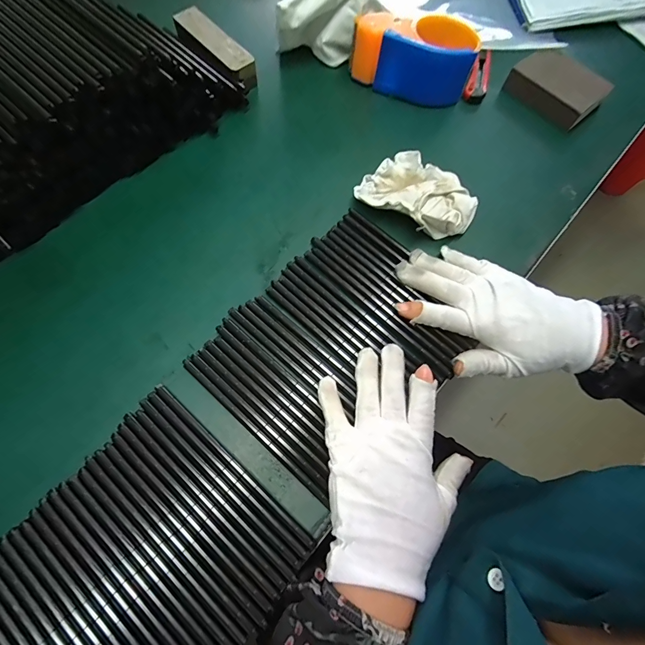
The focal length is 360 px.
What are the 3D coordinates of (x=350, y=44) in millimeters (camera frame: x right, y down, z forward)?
(32, -326, 426)

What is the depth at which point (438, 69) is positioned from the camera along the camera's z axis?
1.320ft

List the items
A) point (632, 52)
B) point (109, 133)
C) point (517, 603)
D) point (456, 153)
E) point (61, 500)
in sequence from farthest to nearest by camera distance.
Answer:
point (632, 52) > point (456, 153) > point (109, 133) > point (61, 500) > point (517, 603)

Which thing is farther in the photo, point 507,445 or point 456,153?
point 507,445

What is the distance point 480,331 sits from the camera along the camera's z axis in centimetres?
30.4

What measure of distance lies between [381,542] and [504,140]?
1.470ft

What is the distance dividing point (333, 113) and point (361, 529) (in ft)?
1.41

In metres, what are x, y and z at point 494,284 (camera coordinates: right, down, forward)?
(0.151, -0.033, 0.317)

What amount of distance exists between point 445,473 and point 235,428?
0.547 feet

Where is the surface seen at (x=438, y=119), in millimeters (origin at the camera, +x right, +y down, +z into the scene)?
(143, -250, 447)

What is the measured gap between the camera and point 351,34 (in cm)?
41.4

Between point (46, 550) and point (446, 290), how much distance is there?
36.5 centimetres

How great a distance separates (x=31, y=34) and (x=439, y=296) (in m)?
0.44

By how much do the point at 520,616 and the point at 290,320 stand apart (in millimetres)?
241

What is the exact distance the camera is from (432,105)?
0.44 metres

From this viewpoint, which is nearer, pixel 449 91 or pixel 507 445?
pixel 449 91

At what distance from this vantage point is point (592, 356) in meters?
0.29

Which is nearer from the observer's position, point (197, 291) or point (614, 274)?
point (197, 291)

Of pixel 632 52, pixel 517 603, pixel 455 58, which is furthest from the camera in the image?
pixel 632 52

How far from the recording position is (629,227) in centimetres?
129.3

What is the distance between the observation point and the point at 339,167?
0.39 metres

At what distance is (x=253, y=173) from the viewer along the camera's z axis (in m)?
0.39

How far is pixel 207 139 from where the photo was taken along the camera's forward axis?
0.41 m
